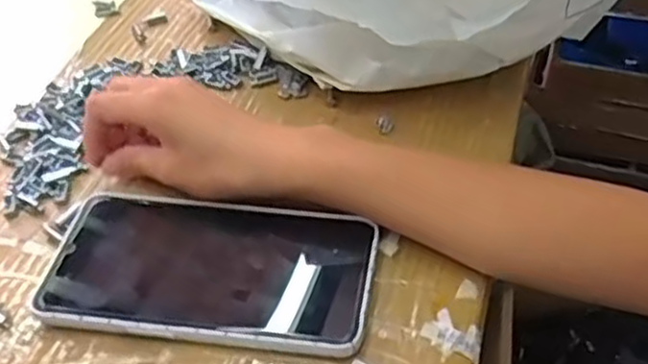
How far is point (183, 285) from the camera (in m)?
0.369
